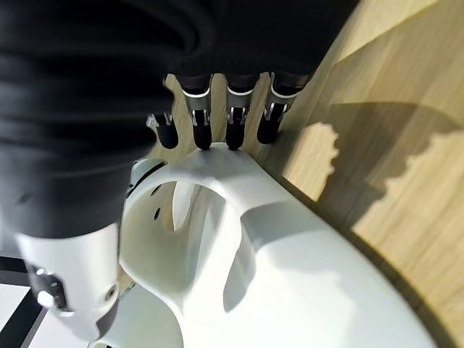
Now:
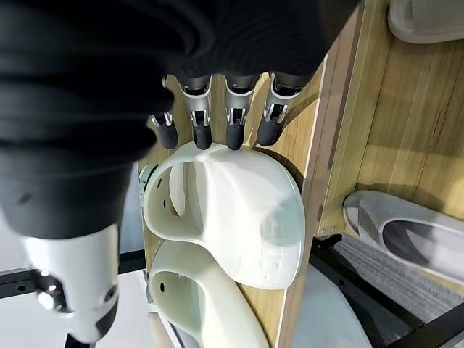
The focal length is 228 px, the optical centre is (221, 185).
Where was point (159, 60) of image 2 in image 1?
on the gripper
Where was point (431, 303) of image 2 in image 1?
out of view
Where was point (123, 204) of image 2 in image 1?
on the gripper
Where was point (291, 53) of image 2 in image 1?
on the gripper
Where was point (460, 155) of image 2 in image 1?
out of view
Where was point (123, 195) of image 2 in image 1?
on the gripper
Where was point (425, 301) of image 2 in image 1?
out of view
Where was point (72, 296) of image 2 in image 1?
on the gripper
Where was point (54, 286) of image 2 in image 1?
on the gripper
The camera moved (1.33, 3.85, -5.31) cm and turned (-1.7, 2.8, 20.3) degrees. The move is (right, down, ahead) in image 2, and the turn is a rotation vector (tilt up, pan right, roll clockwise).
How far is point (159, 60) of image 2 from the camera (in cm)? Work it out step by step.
Same point in image 1: it moves with the camera, so can't triangulate
Depth ~ 5.4 cm
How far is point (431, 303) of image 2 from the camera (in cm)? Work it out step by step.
Same point in image 1: out of view, so can't triangulate
Depth ~ 61.0 cm
